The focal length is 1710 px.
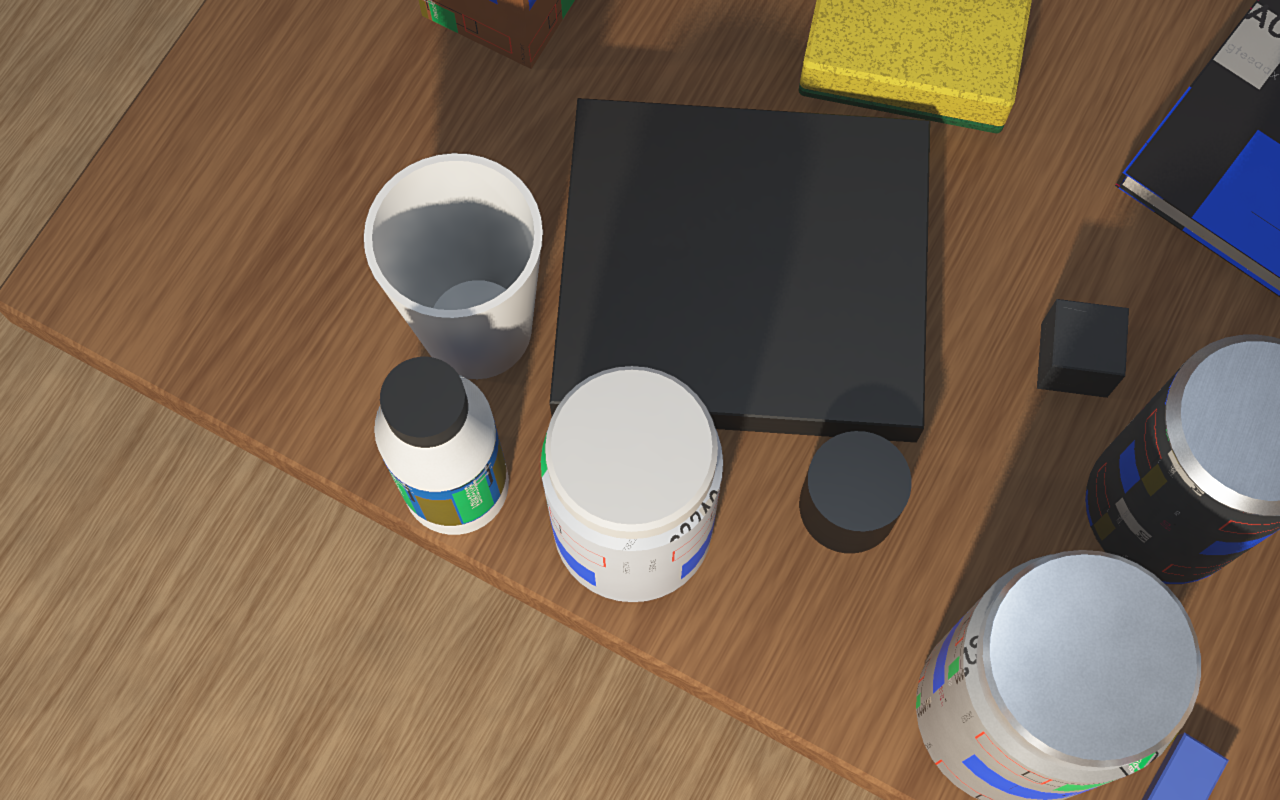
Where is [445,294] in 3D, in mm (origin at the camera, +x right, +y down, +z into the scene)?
(-83, -45, 734)

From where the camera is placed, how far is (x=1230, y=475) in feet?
1.923

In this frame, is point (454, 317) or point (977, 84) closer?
point (454, 317)

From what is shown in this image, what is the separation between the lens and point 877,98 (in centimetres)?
75.4

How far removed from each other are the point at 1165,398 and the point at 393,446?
0.275m

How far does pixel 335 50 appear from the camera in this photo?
77.5 centimetres

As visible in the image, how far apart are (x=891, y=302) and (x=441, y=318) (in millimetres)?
197

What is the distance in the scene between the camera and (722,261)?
71.9cm

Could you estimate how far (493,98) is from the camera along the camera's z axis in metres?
0.767

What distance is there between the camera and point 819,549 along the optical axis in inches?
27.68

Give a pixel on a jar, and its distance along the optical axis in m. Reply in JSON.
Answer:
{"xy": [632, 482], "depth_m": 0.591}

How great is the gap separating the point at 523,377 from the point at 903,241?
0.170 meters

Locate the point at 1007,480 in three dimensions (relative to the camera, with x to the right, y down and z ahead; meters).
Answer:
(0.153, 0.033, 0.712)

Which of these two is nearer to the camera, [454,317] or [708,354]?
[454,317]

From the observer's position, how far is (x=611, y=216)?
0.726 meters

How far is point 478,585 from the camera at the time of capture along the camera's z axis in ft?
4.482

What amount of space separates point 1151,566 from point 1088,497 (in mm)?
40

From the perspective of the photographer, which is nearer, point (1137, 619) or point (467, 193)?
point (1137, 619)
